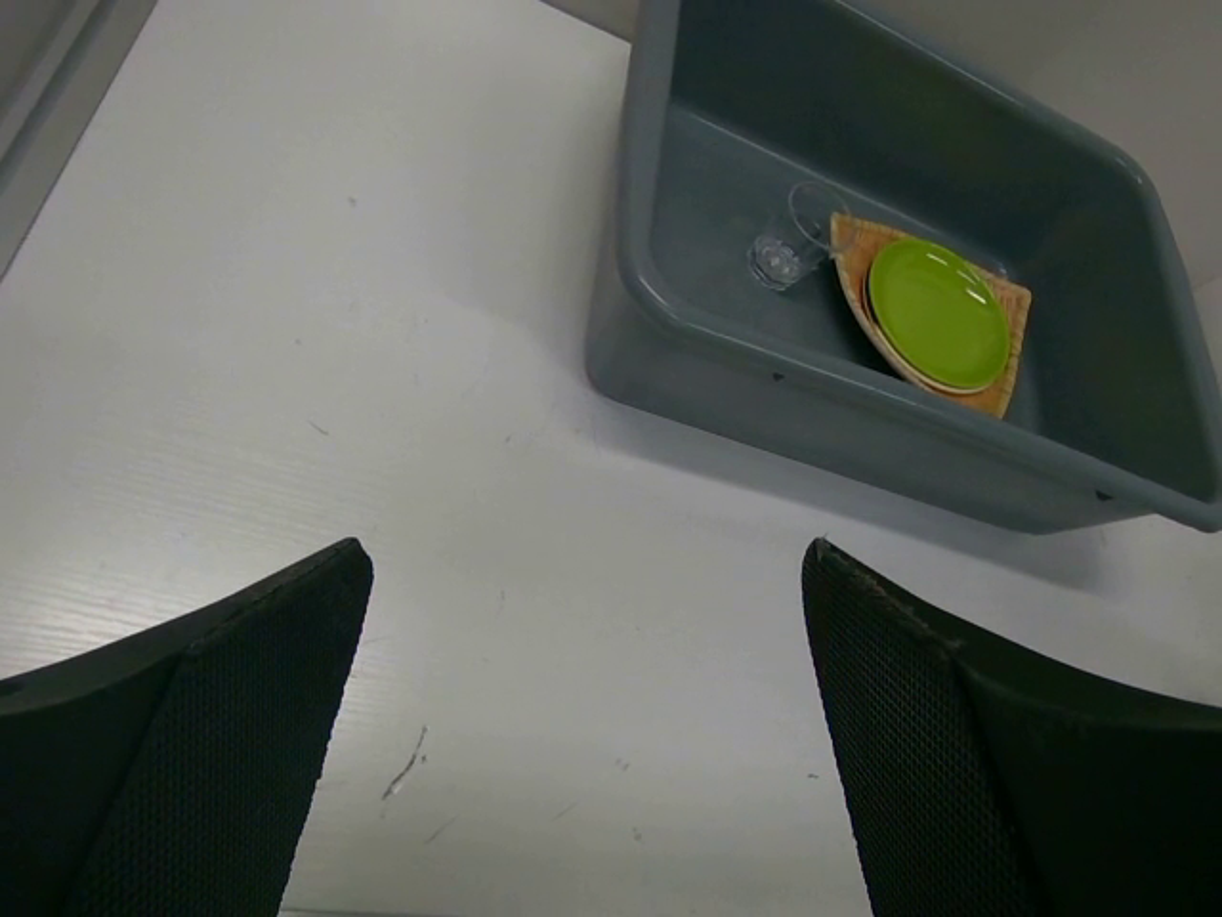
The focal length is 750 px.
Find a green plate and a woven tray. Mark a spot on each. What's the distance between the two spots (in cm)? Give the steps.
Green plate: pixel (940, 314), depth ≈ 66.3 cm
Woven tray: pixel (854, 262), depth ≈ 63.8 cm
Difference in the image plane ≈ 9.3 cm
Depth difference = 66.3 - 63.8 = 2.5 cm
Distance = √(difference in the image plane² + depth difference²) = √(9.3² + 2.5²) = 9.6 cm
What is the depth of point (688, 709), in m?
0.47
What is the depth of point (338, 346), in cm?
46.0
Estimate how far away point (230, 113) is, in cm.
48.7
